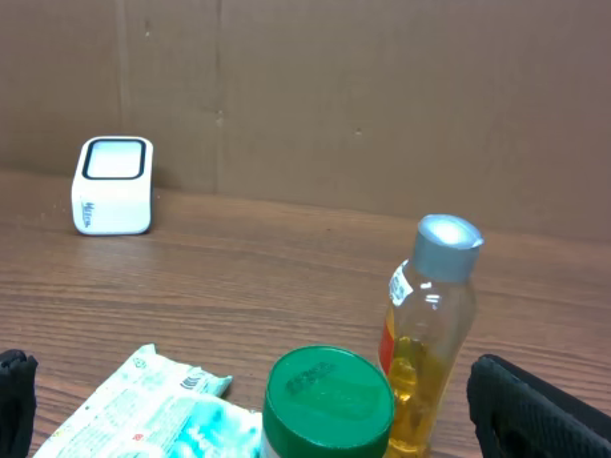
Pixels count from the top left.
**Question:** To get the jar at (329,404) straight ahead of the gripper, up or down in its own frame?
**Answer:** down

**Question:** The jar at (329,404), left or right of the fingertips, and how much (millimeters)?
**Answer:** 32 mm to the right

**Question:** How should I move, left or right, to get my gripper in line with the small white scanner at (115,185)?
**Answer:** left

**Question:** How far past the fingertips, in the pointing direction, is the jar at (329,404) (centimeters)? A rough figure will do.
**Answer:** about 8 cm

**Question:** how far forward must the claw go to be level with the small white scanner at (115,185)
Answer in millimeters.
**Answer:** about 399 mm

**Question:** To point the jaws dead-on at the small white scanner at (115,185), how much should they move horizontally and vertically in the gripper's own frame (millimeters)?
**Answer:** 174 mm to the left and 105 mm down

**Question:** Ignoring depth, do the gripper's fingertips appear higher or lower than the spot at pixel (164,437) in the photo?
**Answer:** higher

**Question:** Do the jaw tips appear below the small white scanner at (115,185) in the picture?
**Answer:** yes

